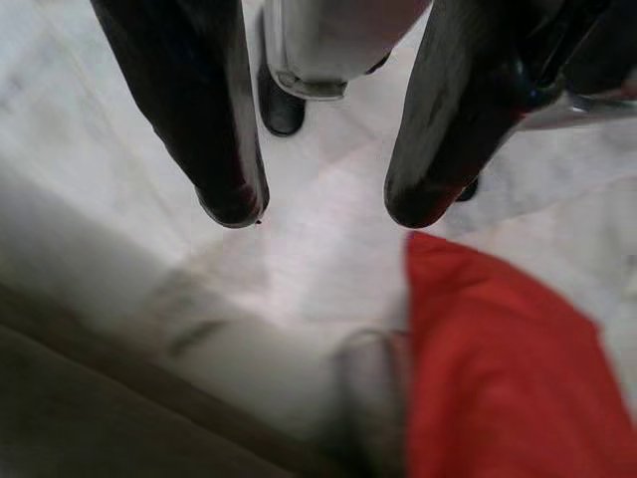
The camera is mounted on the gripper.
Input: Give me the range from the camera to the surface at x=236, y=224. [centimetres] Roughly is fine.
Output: 9 centimetres
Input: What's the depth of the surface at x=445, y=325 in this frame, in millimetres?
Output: 507 millimetres
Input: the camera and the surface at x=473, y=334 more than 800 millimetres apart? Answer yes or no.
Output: no
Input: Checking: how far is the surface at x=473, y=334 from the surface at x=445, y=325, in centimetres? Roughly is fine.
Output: 4 centimetres
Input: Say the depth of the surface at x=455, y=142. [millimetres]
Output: 66 millimetres
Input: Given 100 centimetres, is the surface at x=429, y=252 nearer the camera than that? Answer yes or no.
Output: yes
